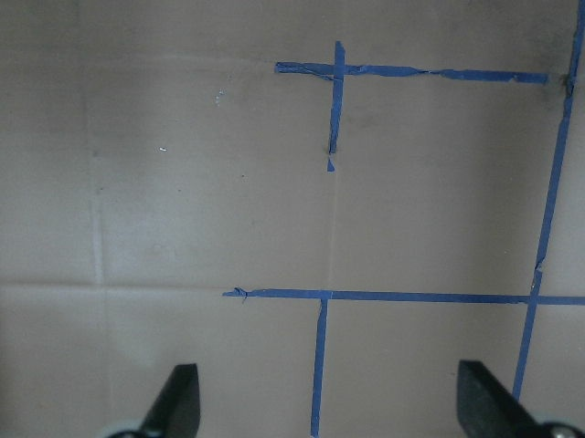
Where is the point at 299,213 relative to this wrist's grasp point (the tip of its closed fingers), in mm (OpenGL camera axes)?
(-9, 63, -295)

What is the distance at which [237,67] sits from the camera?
1.375ft

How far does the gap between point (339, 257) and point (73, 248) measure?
0.945ft

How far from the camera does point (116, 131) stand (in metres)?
0.43

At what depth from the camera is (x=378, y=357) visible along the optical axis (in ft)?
1.63

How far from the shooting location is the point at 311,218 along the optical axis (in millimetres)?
456

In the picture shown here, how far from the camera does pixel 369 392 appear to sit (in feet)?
1.66

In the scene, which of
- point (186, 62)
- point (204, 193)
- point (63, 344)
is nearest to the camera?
point (186, 62)

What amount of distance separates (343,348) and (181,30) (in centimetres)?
38.2

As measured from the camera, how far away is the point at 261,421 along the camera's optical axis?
1.676ft

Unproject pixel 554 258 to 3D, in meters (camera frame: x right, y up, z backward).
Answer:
(0.289, -0.048, -0.475)

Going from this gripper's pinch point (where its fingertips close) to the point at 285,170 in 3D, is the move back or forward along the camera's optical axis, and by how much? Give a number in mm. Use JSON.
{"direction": "forward", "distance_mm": 284}

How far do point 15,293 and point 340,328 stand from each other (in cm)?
36.3

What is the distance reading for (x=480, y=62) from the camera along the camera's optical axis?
426mm

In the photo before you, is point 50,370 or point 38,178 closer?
point 38,178

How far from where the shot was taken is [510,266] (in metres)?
0.48

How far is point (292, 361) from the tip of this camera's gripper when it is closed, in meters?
0.35

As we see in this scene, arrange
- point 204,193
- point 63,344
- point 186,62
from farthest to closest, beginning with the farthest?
point 63,344 > point 204,193 > point 186,62

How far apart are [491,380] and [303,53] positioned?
363 millimetres

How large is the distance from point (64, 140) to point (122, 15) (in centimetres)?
13.8

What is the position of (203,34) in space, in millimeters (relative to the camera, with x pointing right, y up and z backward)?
(-92, 178, -411)

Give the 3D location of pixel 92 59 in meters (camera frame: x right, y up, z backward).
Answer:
(-0.200, 0.153, -0.412)

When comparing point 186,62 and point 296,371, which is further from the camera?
point 296,371

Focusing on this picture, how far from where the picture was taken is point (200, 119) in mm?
429

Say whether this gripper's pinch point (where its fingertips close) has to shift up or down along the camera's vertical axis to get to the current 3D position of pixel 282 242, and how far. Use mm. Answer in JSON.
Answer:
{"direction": "up", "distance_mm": 32}

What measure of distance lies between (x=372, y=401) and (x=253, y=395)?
5.63 inches

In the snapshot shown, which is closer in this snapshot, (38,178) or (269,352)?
(38,178)
